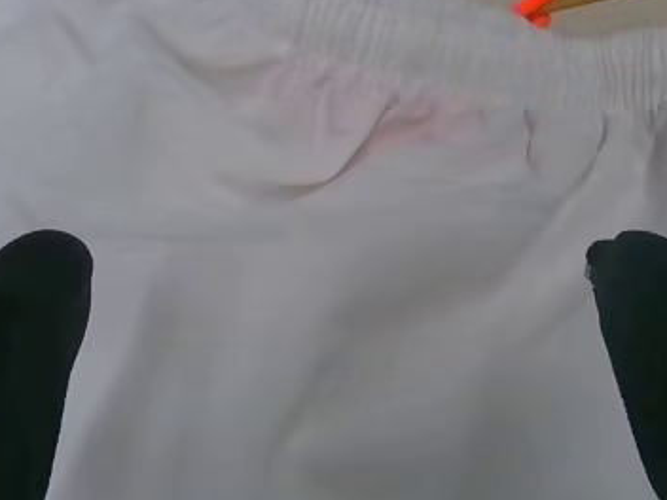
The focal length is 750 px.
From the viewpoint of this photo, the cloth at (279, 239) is 0.222m away.
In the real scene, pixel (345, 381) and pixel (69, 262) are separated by 0.117m, point to point.
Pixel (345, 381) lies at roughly 0.196m from the camera.
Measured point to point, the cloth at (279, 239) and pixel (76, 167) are 0.077m apart.
